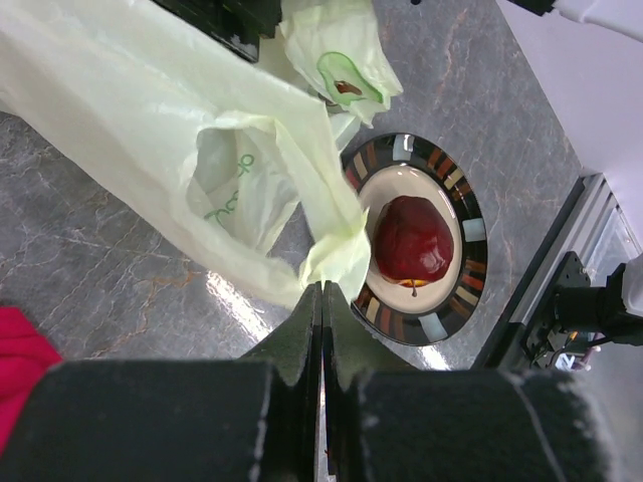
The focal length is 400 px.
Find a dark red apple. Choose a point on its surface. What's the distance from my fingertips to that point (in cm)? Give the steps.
Where the fingertips would meet: at (322, 291), depth ≈ 14.9 cm
Dark red apple: at (412, 241), depth ≈ 34.5 cm
Ahead = object depth − fingertip depth = 34.5 − 14.9 = 19.6 cm
Right of the fingertips ≈ 7.6 cm
Down from the fingertips ≈ -2.0 cm
Straight-line distance = √(ahead² + right² + down²) = √(19.6² + 7.6² + (-2.0)²) = 21.1 cm
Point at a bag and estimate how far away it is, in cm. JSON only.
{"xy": [151, 121], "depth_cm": 16.7}
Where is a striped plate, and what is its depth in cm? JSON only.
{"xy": [472, 236], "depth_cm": 46.5}
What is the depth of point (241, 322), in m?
0.327
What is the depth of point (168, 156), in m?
0.169
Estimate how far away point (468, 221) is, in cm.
46.6
